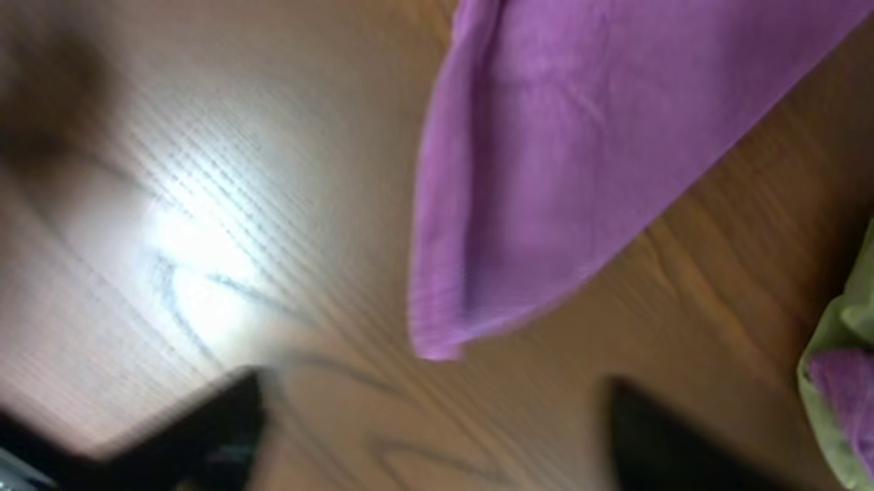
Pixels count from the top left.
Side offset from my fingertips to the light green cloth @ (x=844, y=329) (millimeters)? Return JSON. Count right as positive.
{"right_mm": 274}
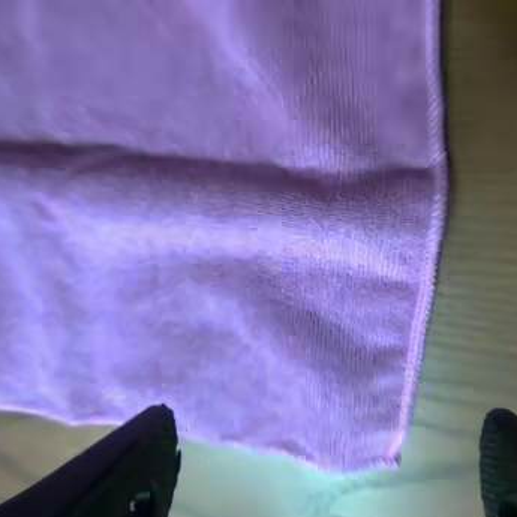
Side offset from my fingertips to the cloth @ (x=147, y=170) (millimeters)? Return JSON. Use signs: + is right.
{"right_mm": -74}
